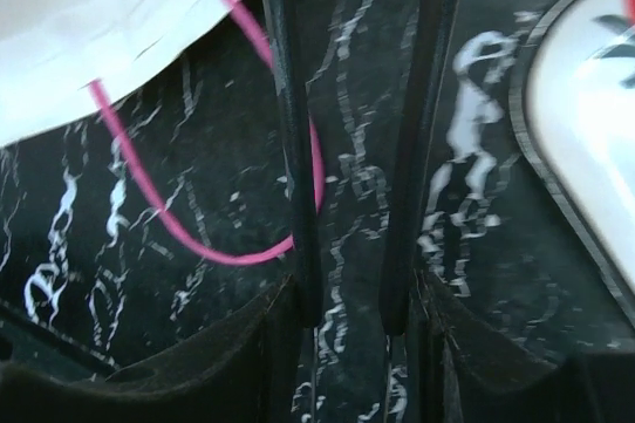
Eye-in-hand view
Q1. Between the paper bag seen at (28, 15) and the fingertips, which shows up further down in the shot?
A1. The fingertips are further down in the shot.

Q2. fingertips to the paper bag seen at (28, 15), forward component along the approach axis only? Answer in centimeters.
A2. The paper bag seen at (28, 15): 13.3 cm.

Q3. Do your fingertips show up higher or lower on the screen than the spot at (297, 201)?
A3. In the shot, the fingertips appear lower than the spot at (297, 201).

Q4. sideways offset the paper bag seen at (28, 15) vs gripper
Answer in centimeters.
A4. Approximately 14.6 cm left.

